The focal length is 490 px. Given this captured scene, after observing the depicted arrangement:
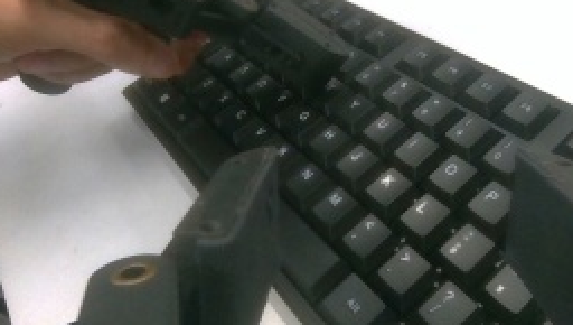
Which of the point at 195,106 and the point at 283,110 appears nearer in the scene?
the point at 283,110

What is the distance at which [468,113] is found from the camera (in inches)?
7.35

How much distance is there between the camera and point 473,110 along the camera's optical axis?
7.41 inches

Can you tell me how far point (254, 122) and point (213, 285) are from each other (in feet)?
0.529

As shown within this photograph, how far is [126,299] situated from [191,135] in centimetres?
18.1

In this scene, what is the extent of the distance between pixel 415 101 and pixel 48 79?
0.556 ft

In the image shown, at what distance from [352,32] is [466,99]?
7.8cm

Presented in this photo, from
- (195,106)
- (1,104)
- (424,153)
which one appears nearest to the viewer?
(424,153)

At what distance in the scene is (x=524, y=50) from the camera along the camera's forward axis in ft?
0.742

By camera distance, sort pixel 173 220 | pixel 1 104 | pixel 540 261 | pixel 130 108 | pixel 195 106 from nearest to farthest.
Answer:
pixel 540 261 → pixel 173 220 → pixel 195 106 → pixel 130 108 → pixel 1 104

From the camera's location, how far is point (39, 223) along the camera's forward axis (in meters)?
0.265

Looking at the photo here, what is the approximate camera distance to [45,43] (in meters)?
0.205

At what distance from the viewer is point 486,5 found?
0.258 metres

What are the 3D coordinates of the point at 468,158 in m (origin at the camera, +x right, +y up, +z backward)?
(0.068, 0.002, -0.174)

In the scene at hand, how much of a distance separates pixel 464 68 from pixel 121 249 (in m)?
0.173

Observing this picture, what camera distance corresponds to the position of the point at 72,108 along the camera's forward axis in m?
0.326

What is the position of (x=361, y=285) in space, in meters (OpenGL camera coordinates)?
(0.025, -0.040, -0.157)

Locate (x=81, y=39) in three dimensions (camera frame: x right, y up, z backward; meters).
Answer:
(-0.078, 0.048, -0.198)

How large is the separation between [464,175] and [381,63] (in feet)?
0.254

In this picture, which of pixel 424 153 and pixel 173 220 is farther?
pixel 173 220

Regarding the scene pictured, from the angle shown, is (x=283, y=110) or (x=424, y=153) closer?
(x=424, y=153)

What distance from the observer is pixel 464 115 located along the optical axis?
0.187 meters

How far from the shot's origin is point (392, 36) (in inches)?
9.09
